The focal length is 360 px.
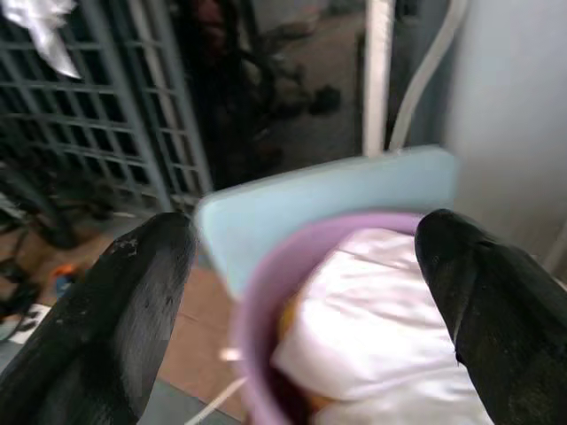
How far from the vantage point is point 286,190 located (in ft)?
1.452

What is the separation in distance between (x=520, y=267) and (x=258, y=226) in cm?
40.0

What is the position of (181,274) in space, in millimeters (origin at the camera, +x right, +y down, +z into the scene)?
(-27, 16, 90)

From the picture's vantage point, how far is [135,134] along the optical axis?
109.3cm

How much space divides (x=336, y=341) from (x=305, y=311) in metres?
0.048

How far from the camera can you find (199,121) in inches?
41.11

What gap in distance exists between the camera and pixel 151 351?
73 mm

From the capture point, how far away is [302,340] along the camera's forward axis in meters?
0.385

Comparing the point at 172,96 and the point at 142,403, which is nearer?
the point at 142,403

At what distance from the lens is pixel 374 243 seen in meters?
0.448

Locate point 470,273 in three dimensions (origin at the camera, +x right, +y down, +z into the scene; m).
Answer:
(0.039, 0.013, 0.076)

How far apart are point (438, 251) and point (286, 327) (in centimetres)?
37.1

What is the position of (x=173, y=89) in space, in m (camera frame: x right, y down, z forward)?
(-0.322, -0.343, 0.994)

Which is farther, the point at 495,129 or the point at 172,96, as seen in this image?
the point at 172,96

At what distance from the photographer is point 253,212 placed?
447 mm

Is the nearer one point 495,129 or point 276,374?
point 276,374

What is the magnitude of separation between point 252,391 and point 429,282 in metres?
0.292

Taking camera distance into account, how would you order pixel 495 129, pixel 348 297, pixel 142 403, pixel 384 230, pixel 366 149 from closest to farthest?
pixel 142 403 → pixel 348 297 → pixel 384 230 → pixel 495 129 → pixel 366 149

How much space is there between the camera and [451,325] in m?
0.086

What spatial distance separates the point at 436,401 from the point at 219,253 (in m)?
0.292

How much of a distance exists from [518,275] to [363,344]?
1.013 feet

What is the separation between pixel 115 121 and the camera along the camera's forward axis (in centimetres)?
114.8

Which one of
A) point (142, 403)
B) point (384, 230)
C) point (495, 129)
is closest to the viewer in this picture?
point (142, 403)
